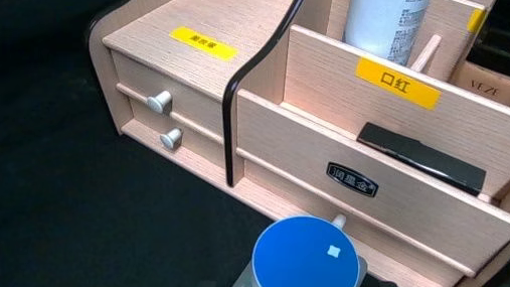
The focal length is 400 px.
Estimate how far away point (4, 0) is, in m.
0.441
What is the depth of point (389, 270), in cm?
25.1
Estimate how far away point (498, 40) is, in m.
0.213
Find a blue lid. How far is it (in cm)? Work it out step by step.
Position in the image: (302, 280)
Endpoints: (252, 265), (358, 265)
Size in the image = 358 - 252 = 106 px
True size ~ 5.2 cm
Distance from the camera = focal length * true size / size in the image = 400 * 5.2 / 106 = 19.6 cm
